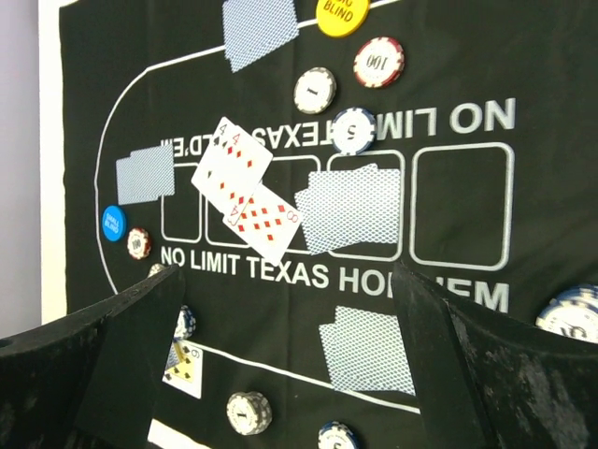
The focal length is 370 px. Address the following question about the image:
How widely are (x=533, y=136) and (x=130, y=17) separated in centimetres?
50.6

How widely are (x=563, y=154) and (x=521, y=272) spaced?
8.5 centimetres

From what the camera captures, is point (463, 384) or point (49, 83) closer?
point (463, 384)

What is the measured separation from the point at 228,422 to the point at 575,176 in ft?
1.356

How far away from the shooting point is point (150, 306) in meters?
0.119

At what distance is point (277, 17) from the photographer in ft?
1.190

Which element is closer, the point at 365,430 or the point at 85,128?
the point at 365,430

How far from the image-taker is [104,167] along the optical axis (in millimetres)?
532

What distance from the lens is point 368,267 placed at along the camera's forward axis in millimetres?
323

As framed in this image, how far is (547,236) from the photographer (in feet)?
0.826

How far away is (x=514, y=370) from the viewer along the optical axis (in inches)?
2.58

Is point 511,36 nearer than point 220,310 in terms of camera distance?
Yes

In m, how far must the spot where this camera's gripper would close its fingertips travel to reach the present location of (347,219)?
0.190

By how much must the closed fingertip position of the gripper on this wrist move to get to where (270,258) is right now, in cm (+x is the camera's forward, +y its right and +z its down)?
(23.0, -2.6, 1.3)

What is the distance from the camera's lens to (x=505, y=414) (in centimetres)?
6.9

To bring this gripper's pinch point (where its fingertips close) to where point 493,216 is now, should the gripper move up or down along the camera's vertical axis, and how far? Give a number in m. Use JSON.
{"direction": "up", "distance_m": 0.027}

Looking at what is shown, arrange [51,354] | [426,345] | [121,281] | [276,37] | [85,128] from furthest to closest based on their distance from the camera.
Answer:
1. [85,128]
2. [121,281]
3. [276,37]
4. [426,345]
5. [51,354]

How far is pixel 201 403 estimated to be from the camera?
444 millimetres

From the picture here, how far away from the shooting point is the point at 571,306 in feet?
0.760

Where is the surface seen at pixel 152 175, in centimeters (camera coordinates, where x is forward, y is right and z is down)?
(47.4, -19.3, -6.6)

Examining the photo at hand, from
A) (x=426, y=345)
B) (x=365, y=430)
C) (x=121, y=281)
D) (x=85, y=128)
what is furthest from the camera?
(x=85, y=128)

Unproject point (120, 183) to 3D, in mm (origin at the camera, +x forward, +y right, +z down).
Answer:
(512, -255, -60)

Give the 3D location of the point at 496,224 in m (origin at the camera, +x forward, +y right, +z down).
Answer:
(0.268, 0.143, -0.002)

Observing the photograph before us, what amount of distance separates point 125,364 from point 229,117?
34.0 centimetres

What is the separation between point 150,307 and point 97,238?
0.502 metres

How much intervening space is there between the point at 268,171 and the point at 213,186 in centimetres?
7.8

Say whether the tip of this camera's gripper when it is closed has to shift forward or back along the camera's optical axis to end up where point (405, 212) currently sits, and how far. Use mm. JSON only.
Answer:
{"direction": "forward", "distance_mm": 154}
